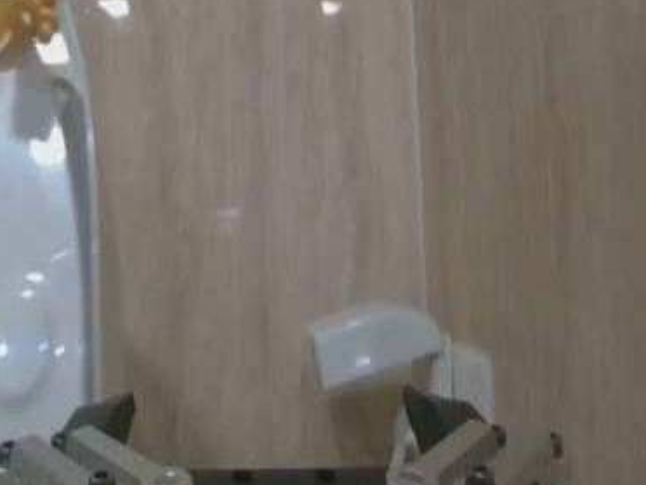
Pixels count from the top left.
Say whether the point at (358, 320) is located less than 100 cm from the camera that shot this. (Y/N)
Y

Of the point at (599, 345) and the point at (214, 244), is the latter farther from the camera? (Y/N)
Y

Range to the point at (134, 325)? Answer in cm.
52.0 cm

Checking: how far is the point at (599, 345) from the point at (487, 285)? Answer in cm.
14.9 cm

Is it the case that the point at (32, 244) lies farther from the camera than the point at (487, 285)? (Y/N)
N

At what distance from the camera does the point at (110, 160) appear? Answer in cm.
53.8 cm

